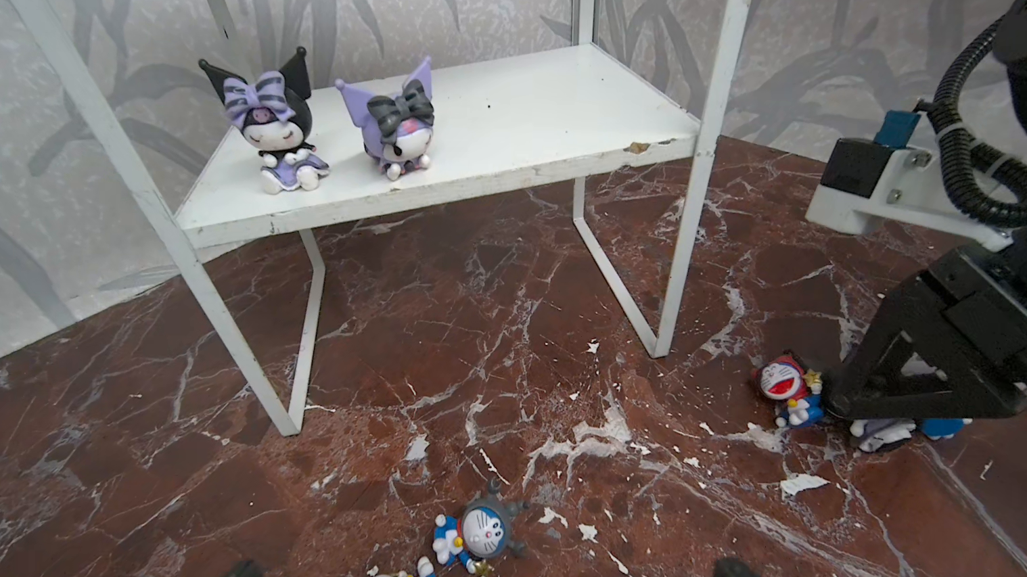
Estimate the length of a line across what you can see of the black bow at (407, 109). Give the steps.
True size ≈ 2.8 cm
Edge pixels: (377, 122), (429, 100)
Size in the image = sqrt((429 - 377)^2 + (122 - 100)^2) = 56 px
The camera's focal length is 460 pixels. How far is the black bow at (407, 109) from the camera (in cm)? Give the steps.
Depth = focal length * true size / size in the image = 460 * 2.8 / 56 = 23.0 cm
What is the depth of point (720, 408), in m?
0.32
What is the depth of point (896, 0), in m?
0.48
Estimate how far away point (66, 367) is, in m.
0.42
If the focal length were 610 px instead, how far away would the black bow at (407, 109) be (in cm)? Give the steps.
Depth = focal length * true size / size in the image = 610 * 2.8 / 56 = 30.5 cm
